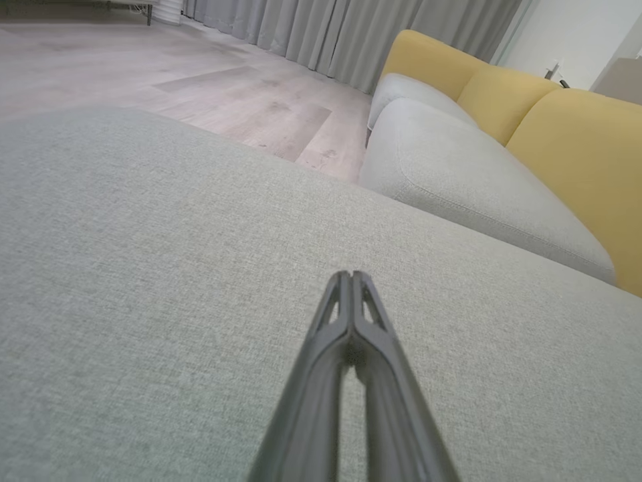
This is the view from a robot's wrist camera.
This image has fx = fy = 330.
Which of these two is further from the camera: the spot at pixel (582, 194), the spot at pixel (628, 55)?
=> spot at pixel (628, 55)
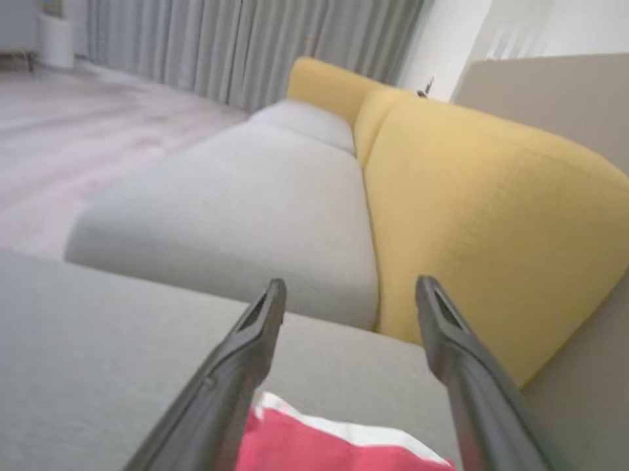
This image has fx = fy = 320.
Which of these two is further from the camera: the spot at pixel (74, 21), the spot at pixel (215, 196)?
=> spot at pixel (74, 21)
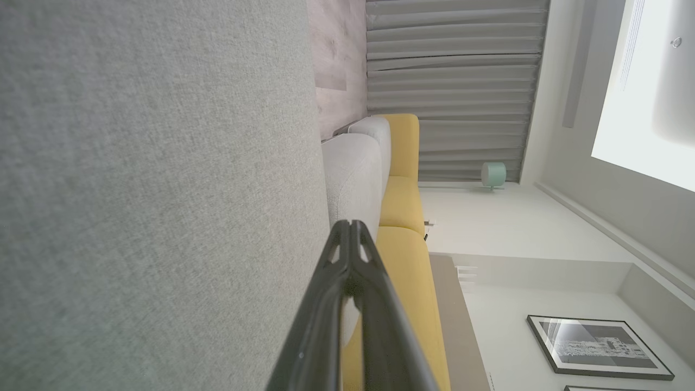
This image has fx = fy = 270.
Which of these two is further from the camera: the spot at pixel (532, 275), the spot at pixel (497, 24)?
=> spot at pixel (497, 24)
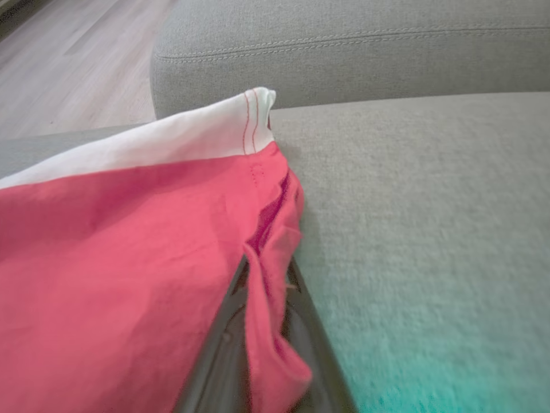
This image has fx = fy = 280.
Which of these two is further from the camera: the spot at pixel (313, 19), the spot at pixel (405, 172)?
=> spot at pixel (313, 19)
